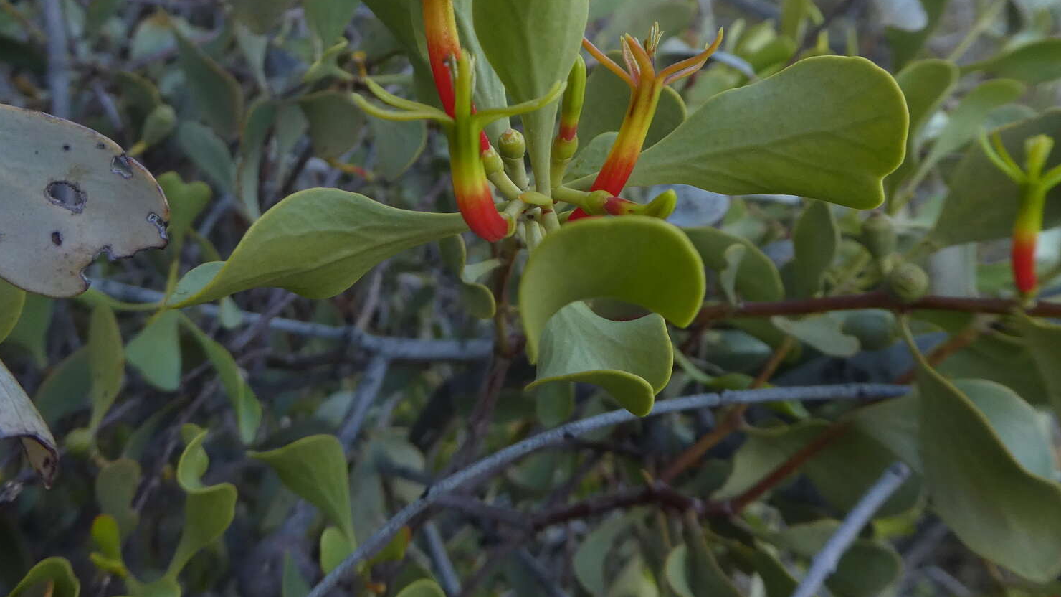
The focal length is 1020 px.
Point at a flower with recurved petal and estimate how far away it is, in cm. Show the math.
Location: (639, 103)
Opposite edges: (577, 219), (659, 26)
Span in pixels = √((659 − 577)² + (219 − 26)²) = 210 px
Actual span ≈ 2.4 cm
Depth = focal length × actual span ÷ span in pixels = 1020 × 2.4 ÷ 210 = 11.7 cm
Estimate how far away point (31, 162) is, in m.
0.12
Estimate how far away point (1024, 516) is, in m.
0.15
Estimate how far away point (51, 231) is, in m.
0.12
